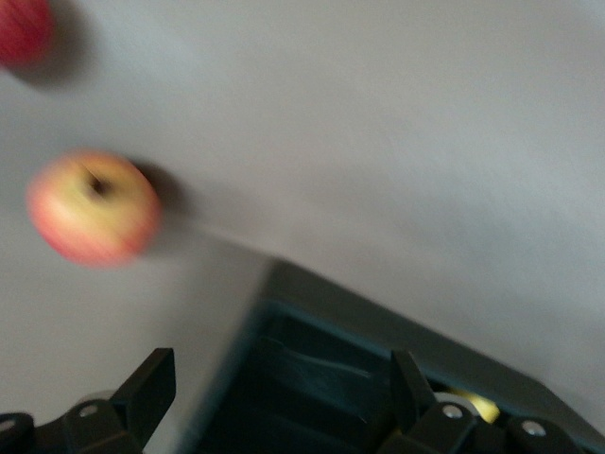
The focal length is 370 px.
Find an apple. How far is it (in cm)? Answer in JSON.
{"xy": [93, 207], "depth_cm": 22.2}
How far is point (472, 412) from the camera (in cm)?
10.5
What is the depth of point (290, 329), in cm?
33.0
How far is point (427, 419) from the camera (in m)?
0.10
